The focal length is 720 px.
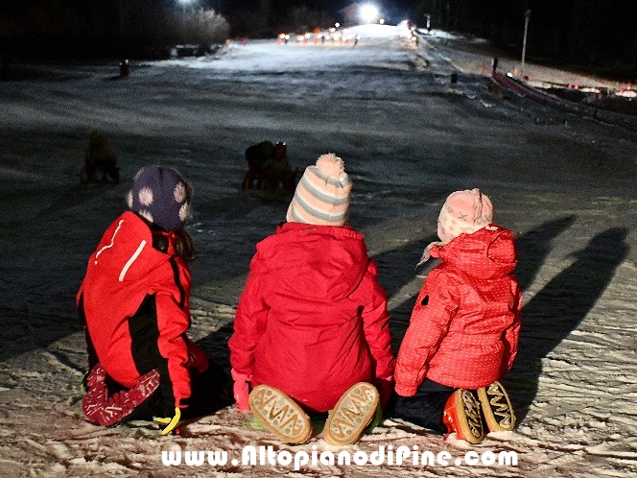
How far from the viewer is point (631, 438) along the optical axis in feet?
11.2

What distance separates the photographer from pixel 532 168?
12.6 metres

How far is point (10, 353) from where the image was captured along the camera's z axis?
4398 millimetres

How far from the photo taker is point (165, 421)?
3.36 m

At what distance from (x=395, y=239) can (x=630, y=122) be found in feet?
42.4

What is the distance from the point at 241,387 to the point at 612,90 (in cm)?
2994

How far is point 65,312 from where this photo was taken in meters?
5.19

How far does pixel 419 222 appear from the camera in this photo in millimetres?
8273

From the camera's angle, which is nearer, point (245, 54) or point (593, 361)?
point (593, 361)

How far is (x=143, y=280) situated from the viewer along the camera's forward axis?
10.4 ft

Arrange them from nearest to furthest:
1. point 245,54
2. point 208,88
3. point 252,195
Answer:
1. point 252,195
2. point 208,88
3. point 245,54

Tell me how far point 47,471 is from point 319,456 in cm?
116

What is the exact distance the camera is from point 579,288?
5946mm

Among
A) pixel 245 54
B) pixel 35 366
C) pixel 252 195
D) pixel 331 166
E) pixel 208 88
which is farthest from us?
pixel 245 54

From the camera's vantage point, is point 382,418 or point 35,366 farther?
point 35,366

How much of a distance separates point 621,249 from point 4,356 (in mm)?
5733

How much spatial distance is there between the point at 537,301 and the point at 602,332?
759 millimetres

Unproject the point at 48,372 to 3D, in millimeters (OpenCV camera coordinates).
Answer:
(-1523, 755, 4127)

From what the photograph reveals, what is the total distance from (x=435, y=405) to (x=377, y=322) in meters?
0.51

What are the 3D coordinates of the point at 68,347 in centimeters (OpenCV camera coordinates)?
(-154, 67, 451)

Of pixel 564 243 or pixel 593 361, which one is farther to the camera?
pixel 564 243

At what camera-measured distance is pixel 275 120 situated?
17.9m

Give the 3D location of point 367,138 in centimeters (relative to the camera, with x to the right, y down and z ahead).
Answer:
(106, -215, 1542)
